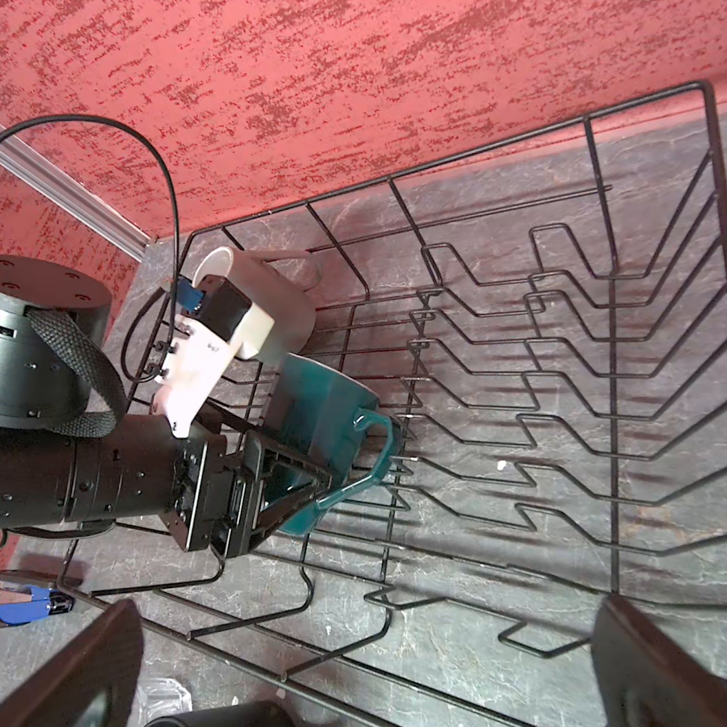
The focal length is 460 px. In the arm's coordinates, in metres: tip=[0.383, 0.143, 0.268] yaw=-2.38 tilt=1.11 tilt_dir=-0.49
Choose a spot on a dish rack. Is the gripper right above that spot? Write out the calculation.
Dish rack: pixel (521, 284)
Where the gripper would land: (575, 650)
Error right in the picture ≈ 0.018 m, ignoring height (the point only appears left of the landing spot because of the viewpoint)
Error up in the picture ≈ 0.254 m
Picture right, in the arm's axes = (cos(yaw), sin(yaw)) = (cos(-2.38), sin(-2.38)) = (-0.724, -0.690)
Picture up, in the arm's axes = (-sin(yaw), cos(yaw)) = (0.690, -0.724)
Move = error right * picture right + error up * picture up = 0.018 * (-0.724, -0.690) + 0.254 * (0.690, -0.724) = (0.162, -0.196) m
Goal = tip + move = (0.383, 0.143) + (0.162, -0.196) = (0.545, -0.053) m
Length of the move = sqrt(0.162^2 + (-0.196)^2) = 0.254 m
Lined up (within 0.02 m)? 0.254 >= 0.02, so no
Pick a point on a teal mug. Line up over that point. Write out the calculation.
Teal mug: pixel (320, 416)
Where the gripper would land: (575, 650)
Error right in the picture ≈ -0.124 m
Error up in the picture ≈ 0.137 m
Picture right, in the arm's axes = (cos(yaw), sin(yaw)) = (cos(-2.38), sin(-2.38)) = (-0.724, -0.690)
Picture up, in the arm's axes = (-sin(yaw), cos(yaw)) = (0.690, -0.724)
Move = error right * picture right + error up * picture up = -0.124 * (-0.724, -0.690) + 0.137 * (0.690, -0.724) = (0.184, -0.014) m
Goal = tip + move = (0.383, 0.143) + (0.184, -0.014) = (0.567, 0.129) m
Length of the move = sqrt(0.184^2 + (-0.014)^2) = 0.185 m
Lined up to begin with (within 0.02 m)? 0.185 >= 0.02, so no
